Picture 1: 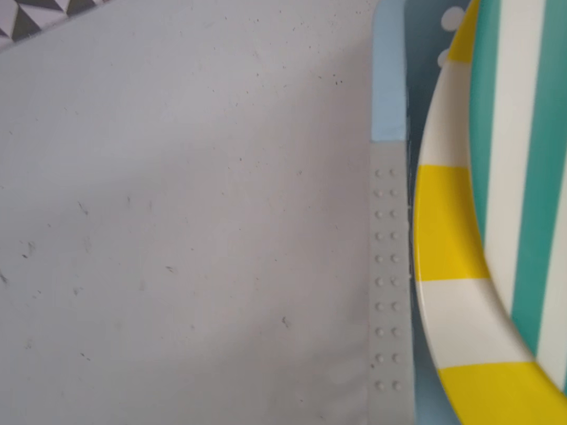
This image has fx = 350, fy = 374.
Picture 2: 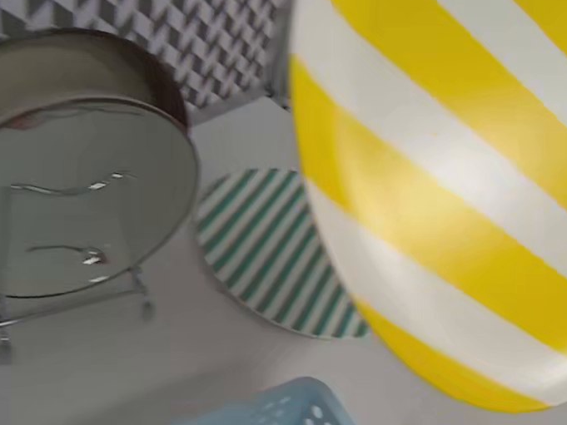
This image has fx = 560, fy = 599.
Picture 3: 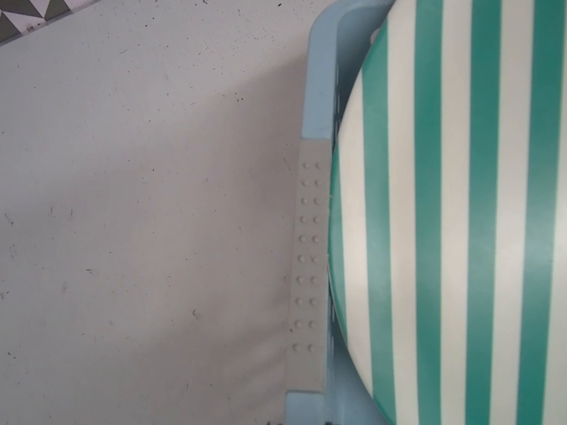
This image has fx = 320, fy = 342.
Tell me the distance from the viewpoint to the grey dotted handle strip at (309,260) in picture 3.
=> ~11 centimetres.
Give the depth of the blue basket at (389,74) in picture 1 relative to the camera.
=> ~15 centimetres.
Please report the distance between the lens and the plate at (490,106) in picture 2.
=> ~27 centimetres.
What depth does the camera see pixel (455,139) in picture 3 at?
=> ~12 centimetres.
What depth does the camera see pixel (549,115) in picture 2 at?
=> ~28 centimetres.
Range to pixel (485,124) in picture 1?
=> ~11 centimetres.
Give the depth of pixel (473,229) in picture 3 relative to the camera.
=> ~12 centimetres.
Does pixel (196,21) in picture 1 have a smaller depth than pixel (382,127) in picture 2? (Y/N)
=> N.
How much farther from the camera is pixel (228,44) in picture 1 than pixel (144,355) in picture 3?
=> 11 centimetres.
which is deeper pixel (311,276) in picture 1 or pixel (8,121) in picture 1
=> Pixel (8,121) in picture 1.
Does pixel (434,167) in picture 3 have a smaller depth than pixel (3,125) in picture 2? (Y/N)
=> Y.
